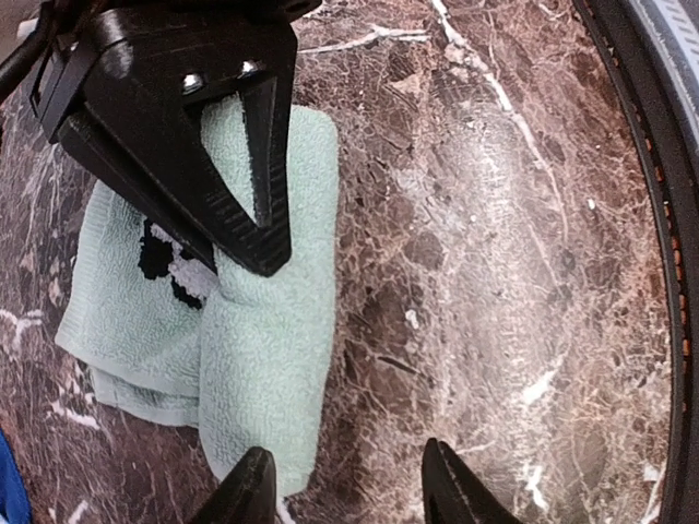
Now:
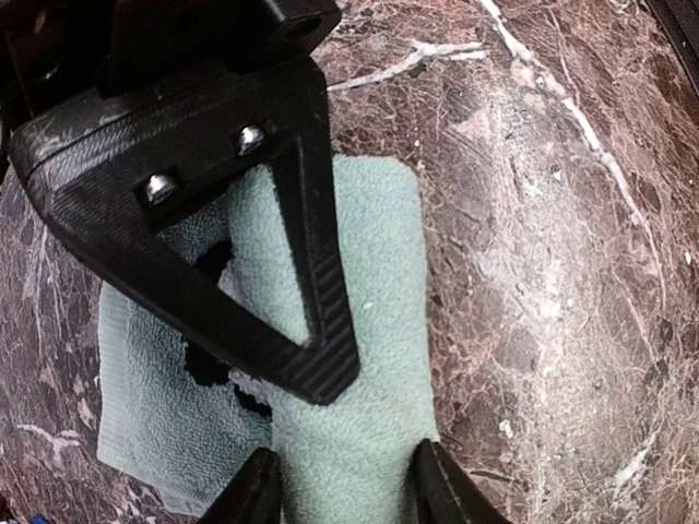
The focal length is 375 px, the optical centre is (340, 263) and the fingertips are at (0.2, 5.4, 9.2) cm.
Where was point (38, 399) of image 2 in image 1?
[14, 283]
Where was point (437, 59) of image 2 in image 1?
[388, 38]
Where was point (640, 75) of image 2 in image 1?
[559, 65]
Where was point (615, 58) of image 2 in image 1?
[538, 50]
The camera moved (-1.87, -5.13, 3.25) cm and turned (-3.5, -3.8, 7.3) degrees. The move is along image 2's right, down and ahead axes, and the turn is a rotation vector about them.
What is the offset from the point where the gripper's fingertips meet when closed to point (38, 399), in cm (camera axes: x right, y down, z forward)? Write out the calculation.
Match in image 1: (14, 283)
Lens distortion: too large to triangulate
Estimated depth ≈ 15.8 cm
Right of the camera ≈ -17.5 cm
Down from the camera ≈ 7.9 cm
Offset = (right, down, depth) - fingertips = (-17.5, 7.9, 15.8) - (0.2, 5.4, 9.2) = (-17.7, 2.5, 6.6) cm
Between the fingers? no
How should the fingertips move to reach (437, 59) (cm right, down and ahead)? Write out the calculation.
Match in image 1: (388, 38)
Lens distortion: too large to triangulate
Estimated depth ≈ 13.4 cm
Right of the camera ≈ 4.0 cm
Down from the camera ≈ -8.3 cm
Offset = (right, down, depth) - fingertips = (4.0, -8.3, 13.4) - (0.2, 5.4, 9.2) = (3.8, -13.7, 4.2) cm
Between the fingers? no
